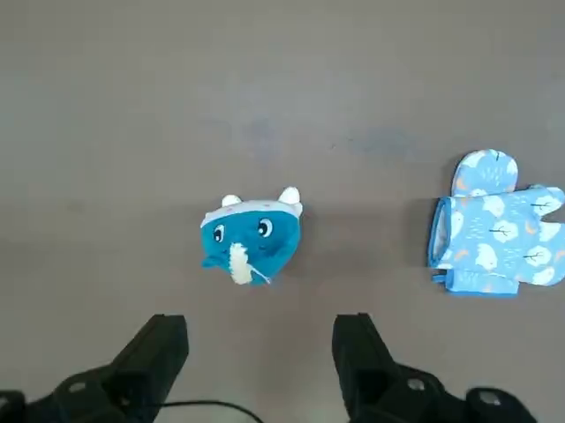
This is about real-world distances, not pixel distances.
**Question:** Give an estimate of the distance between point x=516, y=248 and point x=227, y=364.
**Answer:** approximately 56.7 centimeters

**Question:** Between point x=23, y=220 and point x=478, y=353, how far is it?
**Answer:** approximately 89.1 centimeters

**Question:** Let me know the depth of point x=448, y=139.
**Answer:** approximately 58.5 centimeters

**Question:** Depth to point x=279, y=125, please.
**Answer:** approximately 58.3 centimeters

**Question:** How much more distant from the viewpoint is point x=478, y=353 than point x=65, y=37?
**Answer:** approximately 9.9 centimeters

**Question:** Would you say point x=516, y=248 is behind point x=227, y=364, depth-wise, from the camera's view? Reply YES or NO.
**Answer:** NO

